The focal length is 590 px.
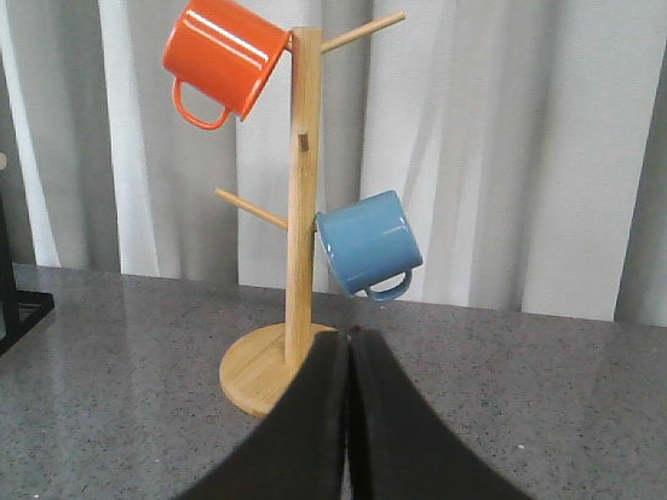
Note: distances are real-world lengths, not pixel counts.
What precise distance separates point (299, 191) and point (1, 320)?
0.337 m

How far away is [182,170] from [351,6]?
0.251 meters

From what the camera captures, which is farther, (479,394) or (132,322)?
(132,322)

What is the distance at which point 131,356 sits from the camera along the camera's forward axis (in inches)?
21.63

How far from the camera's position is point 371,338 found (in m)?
0.119

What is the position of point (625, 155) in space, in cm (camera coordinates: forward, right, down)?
(55.7, 27.5, -8.9)

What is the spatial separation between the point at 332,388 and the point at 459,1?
0.509 meters

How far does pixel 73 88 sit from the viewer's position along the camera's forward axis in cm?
64.7

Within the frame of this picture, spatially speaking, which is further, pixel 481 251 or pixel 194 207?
pixel 194 207

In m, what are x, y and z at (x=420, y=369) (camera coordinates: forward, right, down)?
(0.546, 0.079, 0.109)

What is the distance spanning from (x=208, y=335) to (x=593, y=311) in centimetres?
40.3

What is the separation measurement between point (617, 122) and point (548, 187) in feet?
0.280

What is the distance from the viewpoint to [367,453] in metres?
0.081

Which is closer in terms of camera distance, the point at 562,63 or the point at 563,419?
the point at 563,419

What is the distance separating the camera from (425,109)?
56.9 centimetres

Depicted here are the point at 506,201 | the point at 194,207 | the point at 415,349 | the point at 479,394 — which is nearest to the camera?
the point at 479,394

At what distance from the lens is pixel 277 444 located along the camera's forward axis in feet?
0.258

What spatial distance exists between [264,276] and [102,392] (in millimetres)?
230

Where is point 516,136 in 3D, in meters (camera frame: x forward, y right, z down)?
(0.590, 0.183, -0.114)

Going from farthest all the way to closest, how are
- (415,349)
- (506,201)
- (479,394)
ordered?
(506,201)
(415,349)
(479,394)

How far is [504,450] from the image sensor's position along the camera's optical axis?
456 mm

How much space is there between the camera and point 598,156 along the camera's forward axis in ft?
1.849

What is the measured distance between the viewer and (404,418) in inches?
3.25
